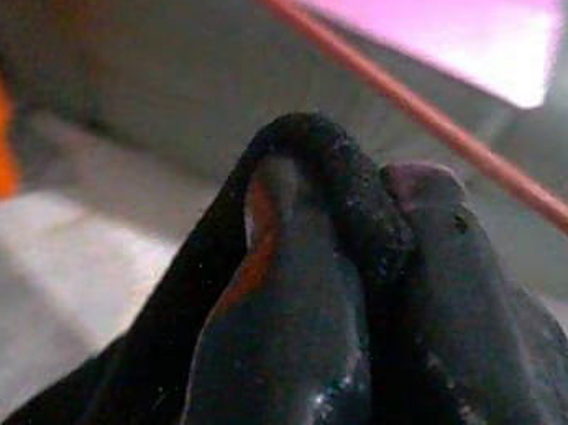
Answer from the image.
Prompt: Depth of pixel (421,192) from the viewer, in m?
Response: It's roughly 0.080 metres from the lens.

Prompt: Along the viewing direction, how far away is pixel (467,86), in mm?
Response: The camera is 675 millimetres from pixel (467,86).

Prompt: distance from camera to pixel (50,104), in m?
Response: 0.948 metres or so.

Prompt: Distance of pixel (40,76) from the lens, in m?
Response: I'd estimate 0.907 metres.

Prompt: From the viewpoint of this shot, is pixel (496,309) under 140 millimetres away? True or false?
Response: True

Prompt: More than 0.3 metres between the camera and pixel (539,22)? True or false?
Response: True

